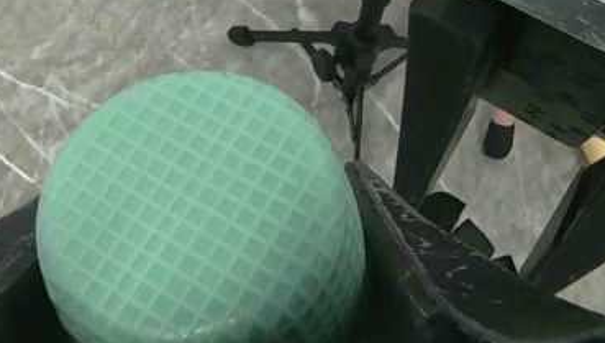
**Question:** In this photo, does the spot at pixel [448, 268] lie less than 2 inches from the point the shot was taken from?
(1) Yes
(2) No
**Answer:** 2

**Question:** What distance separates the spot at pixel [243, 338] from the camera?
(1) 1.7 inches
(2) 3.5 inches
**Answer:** 2

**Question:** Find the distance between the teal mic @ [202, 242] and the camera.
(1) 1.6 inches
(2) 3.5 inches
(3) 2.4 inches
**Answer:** 2

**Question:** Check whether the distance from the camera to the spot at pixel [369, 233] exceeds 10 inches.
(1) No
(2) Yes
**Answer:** 1

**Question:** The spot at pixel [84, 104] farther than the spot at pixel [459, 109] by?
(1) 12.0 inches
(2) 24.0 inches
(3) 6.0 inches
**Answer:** 1

